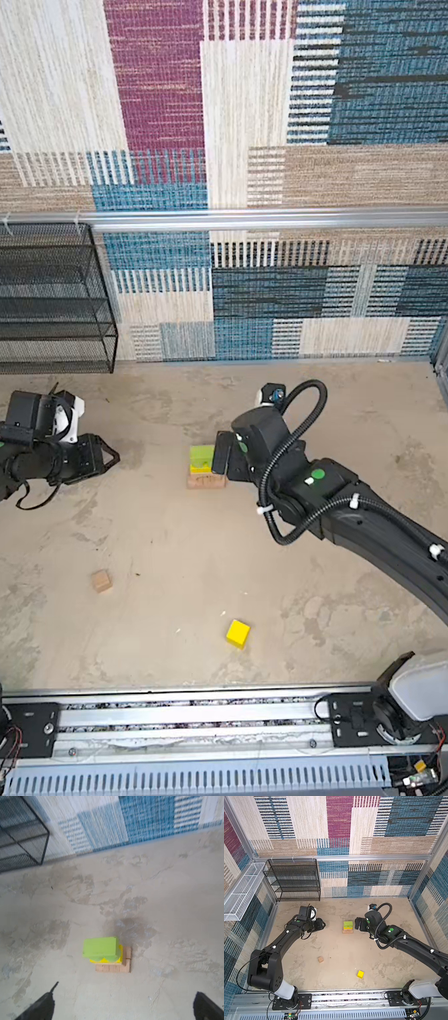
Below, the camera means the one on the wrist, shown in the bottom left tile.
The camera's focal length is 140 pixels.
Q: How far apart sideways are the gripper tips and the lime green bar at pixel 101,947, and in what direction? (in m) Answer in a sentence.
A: Taken left-right from the claw, the lime green bar at pixel 101,947 is located 0.04 m to the left.
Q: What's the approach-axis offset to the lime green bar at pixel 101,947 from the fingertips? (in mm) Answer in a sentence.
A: The approach depth from the fingertips to the lime green bar at pixel 101,947 is about 134 mm.
